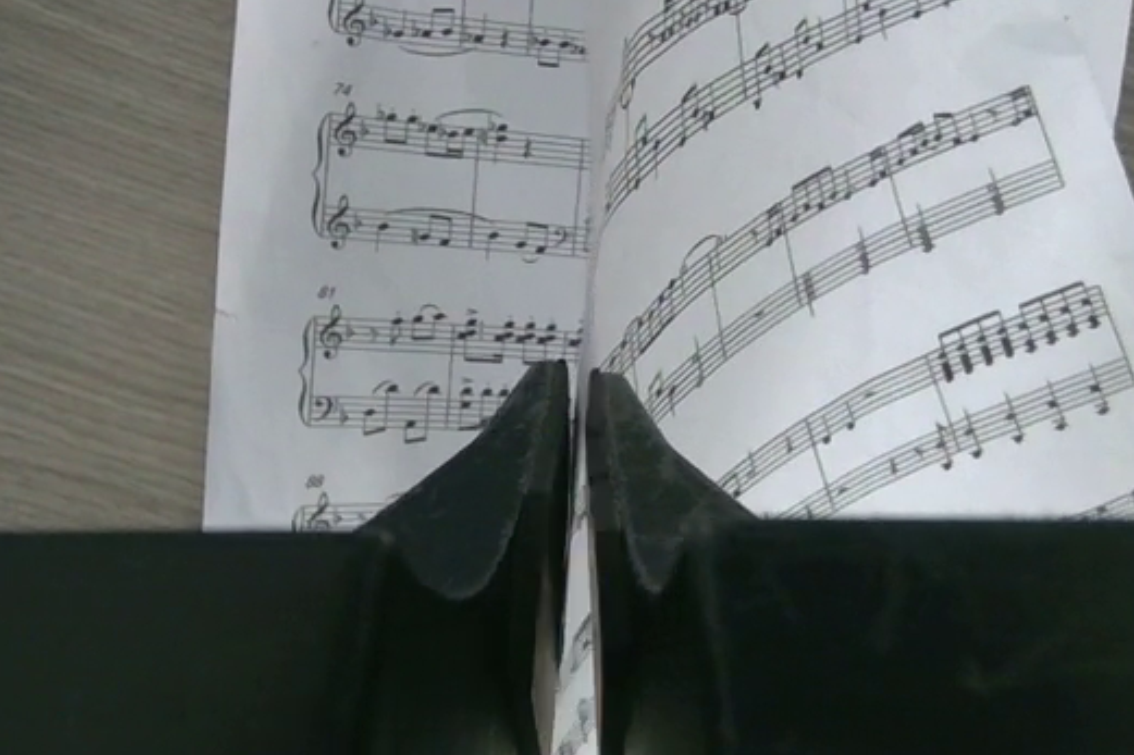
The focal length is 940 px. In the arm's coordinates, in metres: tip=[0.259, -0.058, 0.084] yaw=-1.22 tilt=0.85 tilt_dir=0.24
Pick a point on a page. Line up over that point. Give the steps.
Page: pixel (405, 172)
Spot straight below the gripper: (541, 351)
Gap right in the picture ≈ -0.031 m
Gap up in the picture ≈ 0.041 m
Picture right, in the arm's axes = (cos(yaw), sin(yaw)) = (cos(-1.22), sin(-1.22)) = (0.344, -0.939)
Picture up, in the arm's axes = (-sin(yaw), cos(yaw)) = (0.939, 0.344)
Move = gap right · picture right + gap up · picture up = -0.031 · (0.344, -0.939) + 0.041 · (0.939, 0.344) = (0.028, 0.043) m
Goal = tip + move = (0.259, -0.058) + (0.028, 0.043) = (0.287, -0.015) m
Distance to move = √(0.028² + 0.043²) = 0.051 m
Lined up before the move (within 0.02 m)? 0.051 ≥ 0.02, so no
